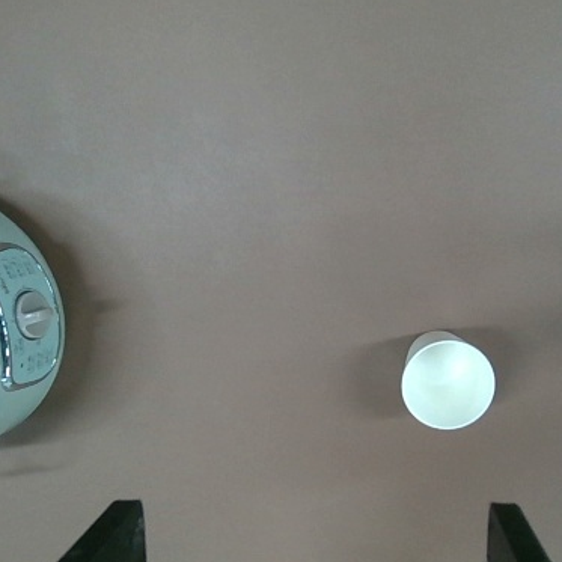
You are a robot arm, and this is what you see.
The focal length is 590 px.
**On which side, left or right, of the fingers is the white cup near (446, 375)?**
Right

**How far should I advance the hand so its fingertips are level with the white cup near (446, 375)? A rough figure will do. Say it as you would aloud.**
Thirty-two centimetres

